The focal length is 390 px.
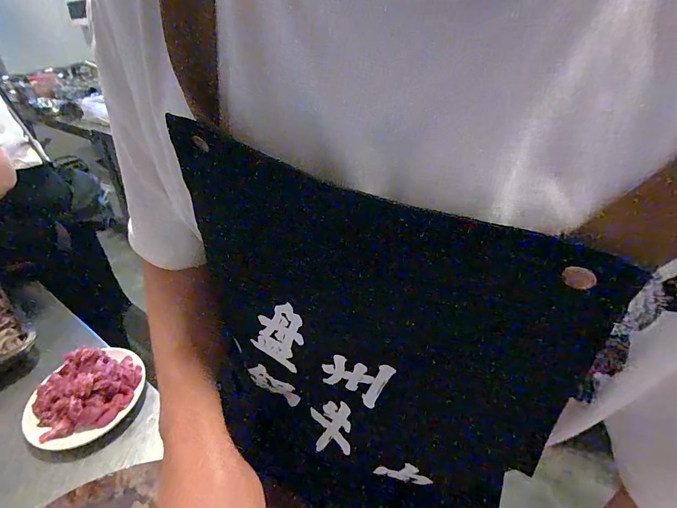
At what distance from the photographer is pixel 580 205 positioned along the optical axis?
17.2cm

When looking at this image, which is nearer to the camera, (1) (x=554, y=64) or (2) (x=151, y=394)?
(1) (x=554, y=64)

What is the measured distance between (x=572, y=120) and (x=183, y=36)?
0.185 metres

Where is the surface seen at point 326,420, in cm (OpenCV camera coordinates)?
(-1.1, 12.5, 29.4)

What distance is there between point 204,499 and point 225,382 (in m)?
0.075

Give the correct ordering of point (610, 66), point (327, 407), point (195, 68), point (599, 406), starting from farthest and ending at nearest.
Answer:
point (327, 407) → point (599, 406) → point (195, 68) → point (610, 66)

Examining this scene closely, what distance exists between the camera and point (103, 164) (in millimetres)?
1926

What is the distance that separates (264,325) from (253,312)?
0.012 meters

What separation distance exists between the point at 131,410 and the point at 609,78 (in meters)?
0.603

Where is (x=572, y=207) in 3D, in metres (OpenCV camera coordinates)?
(0.095, -0.019, 0.173)

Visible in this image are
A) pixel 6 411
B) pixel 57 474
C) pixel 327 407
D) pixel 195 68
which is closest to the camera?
pixel 195 68

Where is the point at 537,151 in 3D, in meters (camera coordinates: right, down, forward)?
(0.079, -0.042, 0.168)

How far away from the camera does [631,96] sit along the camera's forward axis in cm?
15.6

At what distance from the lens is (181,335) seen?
0.978 ft

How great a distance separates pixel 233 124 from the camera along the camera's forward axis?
20.7 centimetres

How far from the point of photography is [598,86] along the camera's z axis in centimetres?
15.6

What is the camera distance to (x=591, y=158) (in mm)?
165

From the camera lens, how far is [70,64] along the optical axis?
2184 mm

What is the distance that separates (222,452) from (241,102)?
226mm

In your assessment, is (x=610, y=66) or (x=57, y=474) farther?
(x=57, y=474)

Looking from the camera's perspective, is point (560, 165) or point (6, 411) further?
point (6, 411)

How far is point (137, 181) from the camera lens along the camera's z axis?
0.295m

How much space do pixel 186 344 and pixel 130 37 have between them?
212mm
